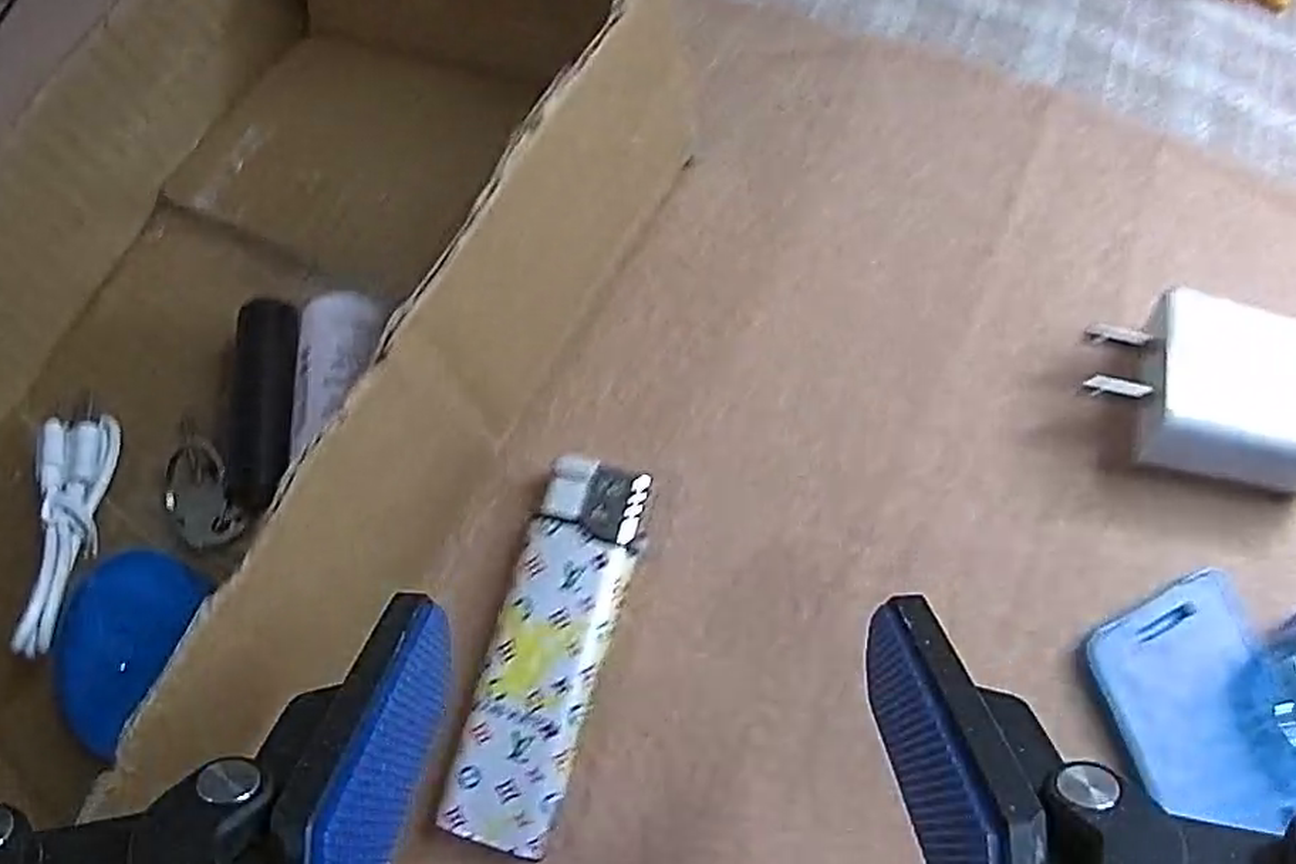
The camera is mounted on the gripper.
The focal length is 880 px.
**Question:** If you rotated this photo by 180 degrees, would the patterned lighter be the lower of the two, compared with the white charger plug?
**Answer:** no

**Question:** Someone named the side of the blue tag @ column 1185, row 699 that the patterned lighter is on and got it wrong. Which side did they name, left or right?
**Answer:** right

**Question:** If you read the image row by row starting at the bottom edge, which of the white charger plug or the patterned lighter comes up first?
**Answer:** the patterned lighter

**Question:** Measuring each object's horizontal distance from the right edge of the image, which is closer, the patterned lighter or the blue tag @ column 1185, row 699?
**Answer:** the blue tag

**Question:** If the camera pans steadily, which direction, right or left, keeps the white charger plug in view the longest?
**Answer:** right

